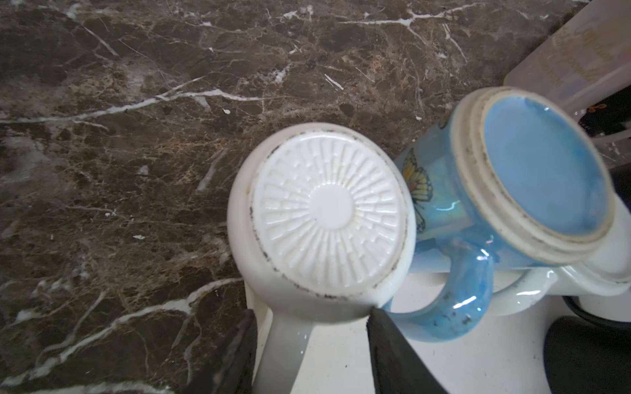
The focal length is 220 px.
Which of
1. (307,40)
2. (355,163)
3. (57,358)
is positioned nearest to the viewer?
(355,163)

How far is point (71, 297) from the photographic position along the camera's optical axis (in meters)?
0.14

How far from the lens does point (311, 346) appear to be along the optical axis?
158mm

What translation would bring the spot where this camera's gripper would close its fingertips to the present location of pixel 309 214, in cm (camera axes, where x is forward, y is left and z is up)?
(0.3, 0.1, 4.4)

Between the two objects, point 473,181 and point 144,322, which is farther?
point 144,322

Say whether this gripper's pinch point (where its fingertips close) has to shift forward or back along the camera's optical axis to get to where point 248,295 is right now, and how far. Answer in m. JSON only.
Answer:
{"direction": "forward", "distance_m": 0.063}

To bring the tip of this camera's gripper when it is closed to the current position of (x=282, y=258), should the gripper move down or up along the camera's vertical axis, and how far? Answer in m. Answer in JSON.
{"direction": "up", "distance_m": 0.028}

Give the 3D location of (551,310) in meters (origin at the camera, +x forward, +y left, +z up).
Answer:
(0.205, -0.223, -0.098)

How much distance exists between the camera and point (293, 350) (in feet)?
0.28

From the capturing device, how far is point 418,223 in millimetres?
120

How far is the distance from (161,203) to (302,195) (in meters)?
0.13

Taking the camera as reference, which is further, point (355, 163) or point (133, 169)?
point (133, 169)

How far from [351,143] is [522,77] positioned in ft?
1.01

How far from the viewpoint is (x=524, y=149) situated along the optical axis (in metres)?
0.10

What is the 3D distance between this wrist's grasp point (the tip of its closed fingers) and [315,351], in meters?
0.08

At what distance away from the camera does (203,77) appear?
0.21 meters

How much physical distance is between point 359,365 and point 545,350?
0.17m

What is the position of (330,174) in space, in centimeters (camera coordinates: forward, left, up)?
(10.5, -0.8, 1.0)

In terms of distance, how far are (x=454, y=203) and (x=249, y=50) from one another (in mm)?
240

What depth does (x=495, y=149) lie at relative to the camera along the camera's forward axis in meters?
0.09

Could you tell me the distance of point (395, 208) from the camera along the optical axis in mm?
105

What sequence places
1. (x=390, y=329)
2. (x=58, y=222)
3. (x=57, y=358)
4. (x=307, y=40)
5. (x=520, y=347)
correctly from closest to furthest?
(x=390, y=329) < (x=57, y=358) < (x=58, y=222) < (x=520, y=347) < (x=307, y=40)

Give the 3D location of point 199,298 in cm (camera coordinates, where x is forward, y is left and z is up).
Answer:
(15.6, 8.0, -6.7)

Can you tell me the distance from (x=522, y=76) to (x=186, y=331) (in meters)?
0.43

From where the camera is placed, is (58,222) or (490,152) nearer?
(490,152)

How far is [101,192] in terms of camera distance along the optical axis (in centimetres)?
16.5

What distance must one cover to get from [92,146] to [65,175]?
1.03 inches
